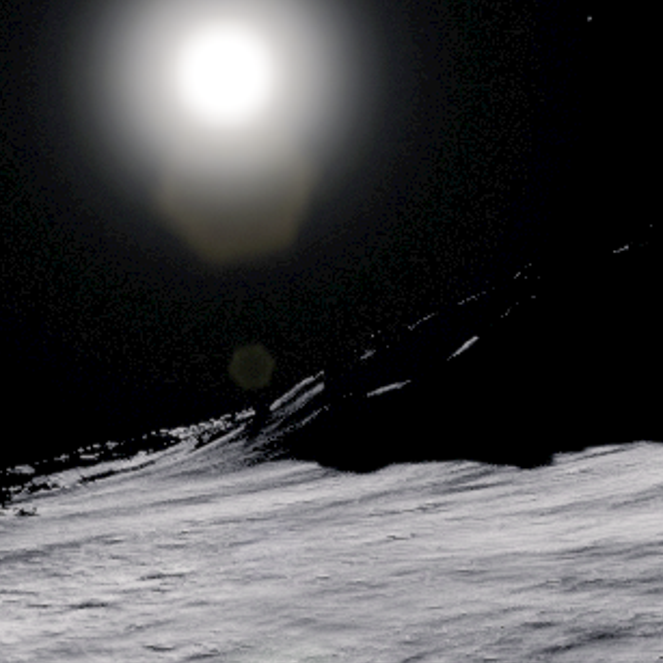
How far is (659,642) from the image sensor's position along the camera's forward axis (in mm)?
9651

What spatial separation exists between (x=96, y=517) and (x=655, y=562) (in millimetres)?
37271

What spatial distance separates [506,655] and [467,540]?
29.7 feet

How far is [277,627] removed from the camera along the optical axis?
12.7 metres

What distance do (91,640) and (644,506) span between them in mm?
15198

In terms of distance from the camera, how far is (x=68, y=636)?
14086 millimetres

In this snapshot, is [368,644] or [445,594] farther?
[445,594]

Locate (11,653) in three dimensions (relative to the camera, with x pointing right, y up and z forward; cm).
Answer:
(-688, -701, 1327)

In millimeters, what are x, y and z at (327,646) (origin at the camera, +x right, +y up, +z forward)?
(-76, -5538, 11197)

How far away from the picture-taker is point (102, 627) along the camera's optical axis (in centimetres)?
1445

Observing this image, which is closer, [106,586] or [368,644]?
[368,644]

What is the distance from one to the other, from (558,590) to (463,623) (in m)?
2.29

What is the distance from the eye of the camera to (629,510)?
19558mm

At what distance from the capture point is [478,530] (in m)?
20.1

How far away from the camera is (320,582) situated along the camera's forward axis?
1610 cm

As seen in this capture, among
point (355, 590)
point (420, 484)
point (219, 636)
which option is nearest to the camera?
point (219, 636)

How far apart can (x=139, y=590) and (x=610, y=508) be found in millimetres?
13697

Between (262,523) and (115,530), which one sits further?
(115,530)

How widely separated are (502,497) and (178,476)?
4836cm

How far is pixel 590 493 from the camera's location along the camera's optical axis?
2277 centimetres

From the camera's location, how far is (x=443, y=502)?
2668cm

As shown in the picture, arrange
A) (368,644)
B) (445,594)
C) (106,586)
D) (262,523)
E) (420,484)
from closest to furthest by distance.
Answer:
(368,644)
(445,594)
(106,586)
(262,523)
(420,484)

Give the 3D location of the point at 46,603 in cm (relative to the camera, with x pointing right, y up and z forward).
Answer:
(-817, -793, 1801)
